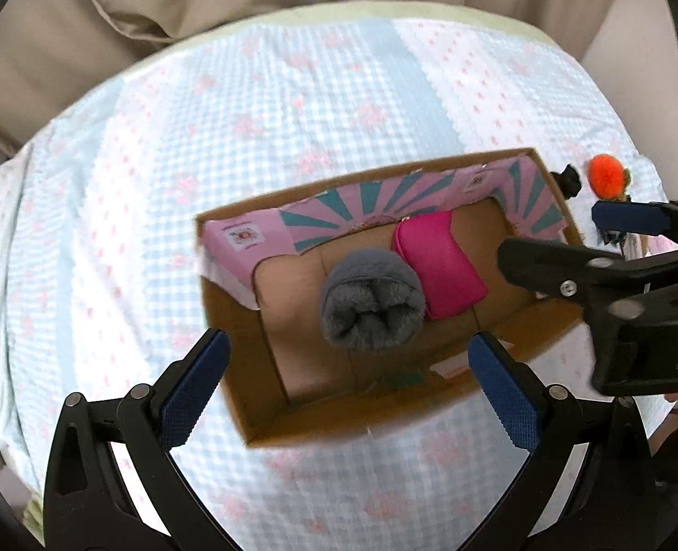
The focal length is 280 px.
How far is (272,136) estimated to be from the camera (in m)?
0.322

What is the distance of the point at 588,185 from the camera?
11.68 inches

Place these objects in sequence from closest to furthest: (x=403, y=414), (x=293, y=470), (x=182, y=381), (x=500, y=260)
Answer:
(x=182, y=381) < (x=500, y=260) < (x=403, y=414) < (x=293, y=470)

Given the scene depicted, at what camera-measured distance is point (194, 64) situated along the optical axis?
1.195 ft

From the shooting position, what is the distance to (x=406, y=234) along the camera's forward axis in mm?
253

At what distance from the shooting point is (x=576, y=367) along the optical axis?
0.807 feet

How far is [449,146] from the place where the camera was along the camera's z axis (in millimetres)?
316

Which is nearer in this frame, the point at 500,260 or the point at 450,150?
the point at 500,260

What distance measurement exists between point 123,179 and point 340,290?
38.1 centimetres

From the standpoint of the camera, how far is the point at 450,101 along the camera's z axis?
0.331 metres

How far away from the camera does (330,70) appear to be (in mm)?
345

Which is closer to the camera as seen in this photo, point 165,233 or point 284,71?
point 165,233

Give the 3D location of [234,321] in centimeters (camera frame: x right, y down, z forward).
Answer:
(-8.2, 3.7, 20.9)

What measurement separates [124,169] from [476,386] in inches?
20.25

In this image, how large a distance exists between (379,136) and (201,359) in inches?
12.67

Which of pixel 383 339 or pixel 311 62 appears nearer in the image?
pixel 383 339

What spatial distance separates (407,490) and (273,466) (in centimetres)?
14.1

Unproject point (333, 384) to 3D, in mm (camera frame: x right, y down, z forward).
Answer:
(-6, 105, 257)

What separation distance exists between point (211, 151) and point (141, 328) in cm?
24.2

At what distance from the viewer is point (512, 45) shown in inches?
14.35

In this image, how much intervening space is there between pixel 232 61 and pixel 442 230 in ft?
1.465

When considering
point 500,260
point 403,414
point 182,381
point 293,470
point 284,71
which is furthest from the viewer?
point 284,71

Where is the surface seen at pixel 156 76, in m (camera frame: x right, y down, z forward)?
(-0.370, -0.380, 0.365)
